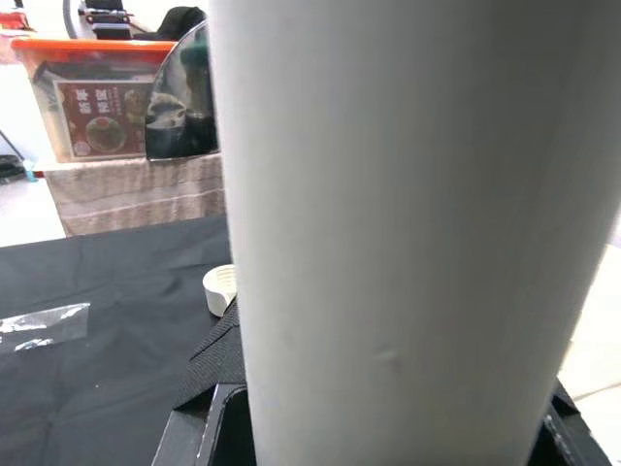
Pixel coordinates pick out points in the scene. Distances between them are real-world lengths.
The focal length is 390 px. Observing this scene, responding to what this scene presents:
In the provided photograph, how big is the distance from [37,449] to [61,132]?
84.1 centimetres

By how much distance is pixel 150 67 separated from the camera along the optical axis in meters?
0.921

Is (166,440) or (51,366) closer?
(166,440)

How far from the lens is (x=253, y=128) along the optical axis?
47 millimetres

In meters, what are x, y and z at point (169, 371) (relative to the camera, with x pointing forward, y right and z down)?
(0.350, -0.127, 0.130)

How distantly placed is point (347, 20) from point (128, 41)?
1.045m

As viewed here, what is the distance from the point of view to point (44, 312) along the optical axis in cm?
41.9

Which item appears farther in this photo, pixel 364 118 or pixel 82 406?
pixel 82 406

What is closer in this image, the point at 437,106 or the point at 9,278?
the point at 437,106

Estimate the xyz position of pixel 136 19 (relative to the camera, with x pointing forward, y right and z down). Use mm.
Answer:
(972, -433, -512)

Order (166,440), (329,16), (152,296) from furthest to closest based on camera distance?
(152,296)
(166,440)
(329,16)

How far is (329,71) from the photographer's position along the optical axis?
0.042 meters

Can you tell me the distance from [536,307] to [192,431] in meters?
0.055

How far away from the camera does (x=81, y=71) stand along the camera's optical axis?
878 mm

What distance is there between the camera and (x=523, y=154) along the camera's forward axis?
42 millimetres

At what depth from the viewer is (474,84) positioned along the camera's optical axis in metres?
0.040

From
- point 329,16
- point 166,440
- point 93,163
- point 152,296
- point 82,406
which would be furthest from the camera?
point 93,163

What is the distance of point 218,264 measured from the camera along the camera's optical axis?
50.2 cm

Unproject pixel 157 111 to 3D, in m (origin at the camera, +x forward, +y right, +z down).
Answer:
(0.949, -0.370, -0.279)

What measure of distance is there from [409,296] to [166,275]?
0.478m

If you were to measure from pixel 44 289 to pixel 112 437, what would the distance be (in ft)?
0.808

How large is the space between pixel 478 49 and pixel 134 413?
357 millimetres

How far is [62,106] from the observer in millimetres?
890
